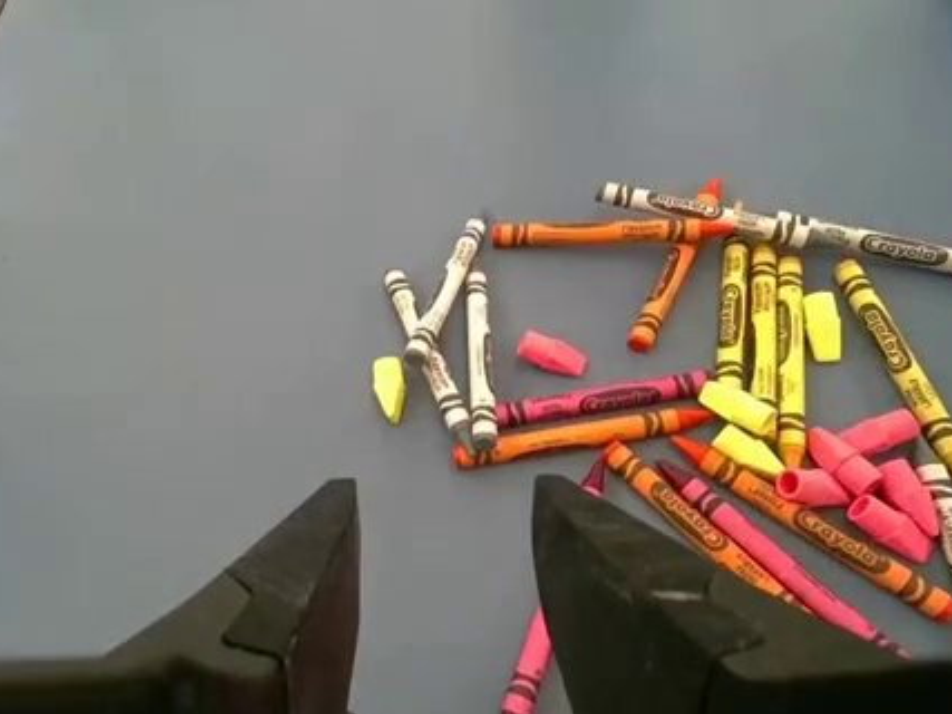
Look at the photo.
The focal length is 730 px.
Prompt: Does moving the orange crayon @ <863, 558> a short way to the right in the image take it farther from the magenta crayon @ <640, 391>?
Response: yes

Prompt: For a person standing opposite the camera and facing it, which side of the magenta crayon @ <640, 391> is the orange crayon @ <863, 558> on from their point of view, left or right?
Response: left

